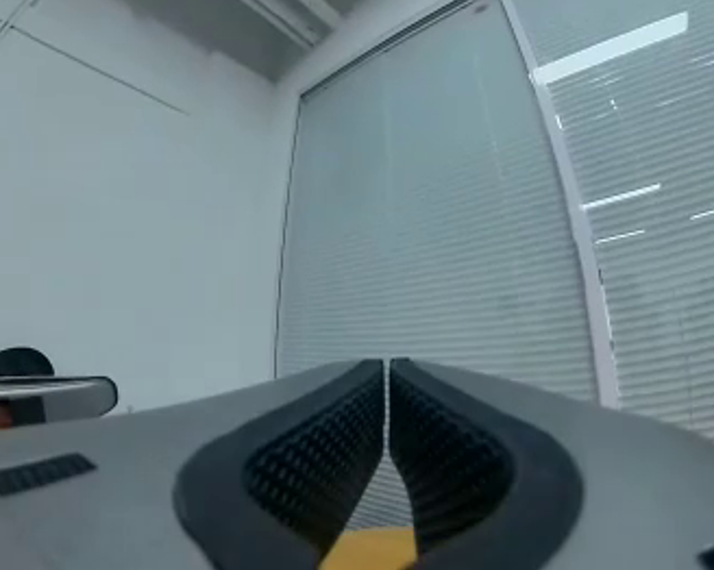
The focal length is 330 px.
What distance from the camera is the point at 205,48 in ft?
4.694

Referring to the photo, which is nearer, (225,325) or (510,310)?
(510,310)

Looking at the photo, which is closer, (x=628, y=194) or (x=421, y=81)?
(x=628, y=194)

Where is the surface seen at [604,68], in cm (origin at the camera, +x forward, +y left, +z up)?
(59.6, -65.1, 53.0)

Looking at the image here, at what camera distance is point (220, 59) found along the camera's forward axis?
1502 mm

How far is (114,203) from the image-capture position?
43.75 inches

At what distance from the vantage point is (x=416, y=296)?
94.1 centimetres

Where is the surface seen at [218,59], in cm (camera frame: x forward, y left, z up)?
(149.1, 81.0, 121.2)

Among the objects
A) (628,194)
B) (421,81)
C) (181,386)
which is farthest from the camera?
(181,386)

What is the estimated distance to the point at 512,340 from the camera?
749 millimetres

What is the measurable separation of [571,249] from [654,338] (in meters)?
0.264

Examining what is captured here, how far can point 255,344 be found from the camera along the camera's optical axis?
1.396 meters

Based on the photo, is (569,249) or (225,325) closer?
(569,249)

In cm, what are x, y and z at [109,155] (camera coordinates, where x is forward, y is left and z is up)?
(109.7, 101.3, 46.4)

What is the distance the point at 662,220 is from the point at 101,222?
5.590ft

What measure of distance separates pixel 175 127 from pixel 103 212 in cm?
52.3

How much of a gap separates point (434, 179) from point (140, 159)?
3.934 ft

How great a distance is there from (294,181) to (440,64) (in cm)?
81.3

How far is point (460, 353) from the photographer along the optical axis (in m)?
0.836

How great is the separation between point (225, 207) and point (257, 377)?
0.772 metres

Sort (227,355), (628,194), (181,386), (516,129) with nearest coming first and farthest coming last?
1. (628,194)
2. (516,129)
3. (181,386)
4. (227,355)

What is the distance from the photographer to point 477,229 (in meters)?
0.837

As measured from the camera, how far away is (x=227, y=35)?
1.532 meters
